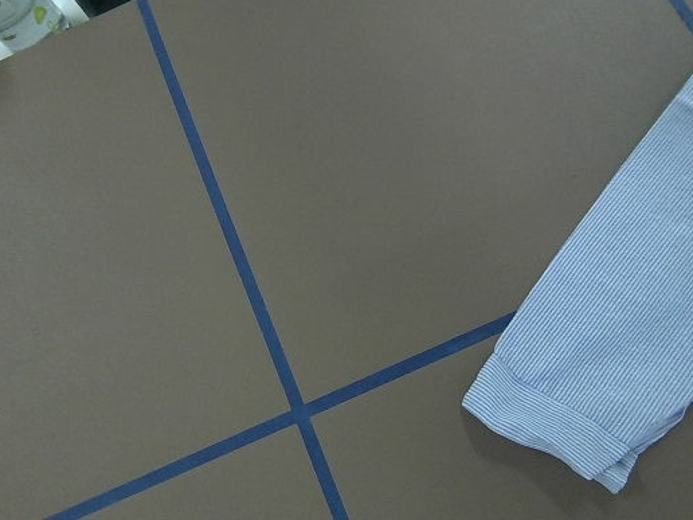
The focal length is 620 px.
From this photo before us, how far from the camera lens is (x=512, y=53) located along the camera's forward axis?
20.10 inches

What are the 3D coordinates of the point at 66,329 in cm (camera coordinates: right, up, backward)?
(-22.0, -5.5, -49.1)

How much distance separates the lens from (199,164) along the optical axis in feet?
1.701

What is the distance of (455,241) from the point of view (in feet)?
1.548

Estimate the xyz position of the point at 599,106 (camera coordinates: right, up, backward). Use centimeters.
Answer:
(19.6, 11.9, -48.8)

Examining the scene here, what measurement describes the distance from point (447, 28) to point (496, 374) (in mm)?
287

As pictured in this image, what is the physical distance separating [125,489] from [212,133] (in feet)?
0.940

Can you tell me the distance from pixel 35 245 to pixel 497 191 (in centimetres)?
37.5

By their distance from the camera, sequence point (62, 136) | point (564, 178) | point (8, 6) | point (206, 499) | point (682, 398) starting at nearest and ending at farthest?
point (682, 398)
point (206, 499)
point (564, 178)
point (62, 136)
point (8, 6)

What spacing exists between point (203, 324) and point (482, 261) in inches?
8.54

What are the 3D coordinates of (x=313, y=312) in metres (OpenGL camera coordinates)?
(-0.025, -0.040, -0.470)

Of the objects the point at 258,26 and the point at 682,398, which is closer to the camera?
the point at 682,398

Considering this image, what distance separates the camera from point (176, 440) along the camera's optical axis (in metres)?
0.455

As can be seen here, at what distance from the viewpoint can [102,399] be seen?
47.1cm

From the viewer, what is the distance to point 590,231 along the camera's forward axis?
0.458 m

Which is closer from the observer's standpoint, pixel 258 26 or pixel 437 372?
pixel 437 372

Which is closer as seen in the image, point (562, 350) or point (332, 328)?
point (562, 350)

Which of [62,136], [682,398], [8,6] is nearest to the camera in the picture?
[682,398]

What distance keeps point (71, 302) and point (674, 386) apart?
1.473ft

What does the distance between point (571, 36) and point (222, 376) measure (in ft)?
1.263

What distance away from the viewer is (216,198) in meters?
0.508

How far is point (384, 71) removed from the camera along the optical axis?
1.709 ft

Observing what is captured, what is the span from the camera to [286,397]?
454 millimetres
